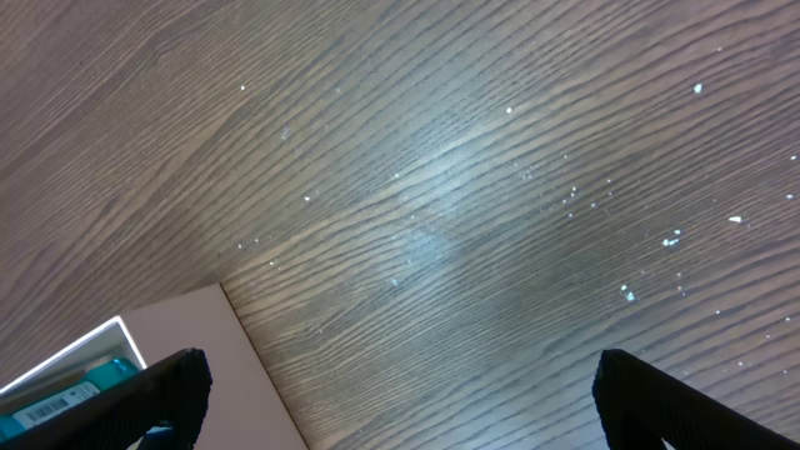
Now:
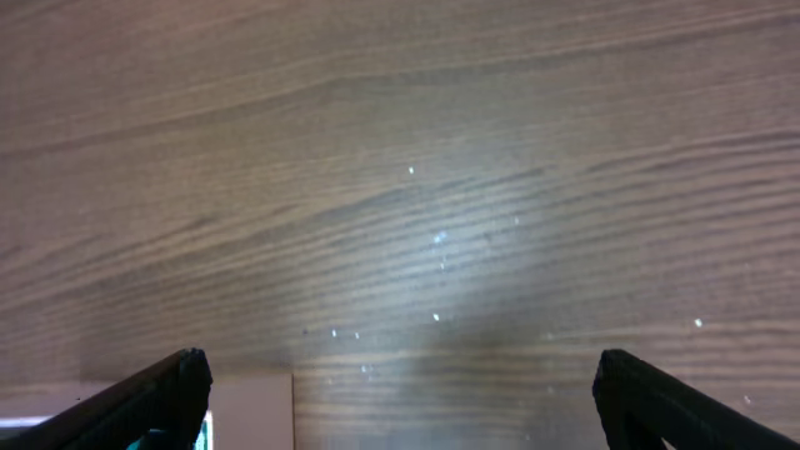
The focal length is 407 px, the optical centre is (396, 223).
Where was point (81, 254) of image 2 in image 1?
[38, 270]
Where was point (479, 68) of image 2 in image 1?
out of view
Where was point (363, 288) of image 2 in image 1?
[245, 201]
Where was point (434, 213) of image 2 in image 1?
[273, 114]
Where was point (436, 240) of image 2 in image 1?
[284, 136]
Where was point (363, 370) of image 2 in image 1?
[271, 264]
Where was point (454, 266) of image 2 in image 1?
[305, 151]
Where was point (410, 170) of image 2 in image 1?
[242, 87]
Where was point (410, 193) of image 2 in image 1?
[249, 106]
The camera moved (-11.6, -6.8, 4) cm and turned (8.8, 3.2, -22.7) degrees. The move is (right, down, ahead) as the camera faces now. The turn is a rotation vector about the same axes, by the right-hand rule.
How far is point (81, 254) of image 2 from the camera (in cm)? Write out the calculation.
Match in image 1: (38, 270)
Lens distortion: small
Without the rotation = (38, 270) rotated by (-8.8, -3.2, 22.7) degrees = (-7, 181)
Shift in x = -7 − 81 = -88 px
Pixels from centre = -7 − 396 = -403 px
Depth = (focal length × move right − pixels from centre × move ahead) / shift = (407 × (-11.6) − (-403) × 4) / (-88) = (-4721.2 − (-1612)) / (-88) = -3109.2 / (-88) = 35.3 cm
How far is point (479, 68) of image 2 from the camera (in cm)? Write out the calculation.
Match in image 1: out of view, so can't triangulate
Depth by eye ≈ 31.9 cm
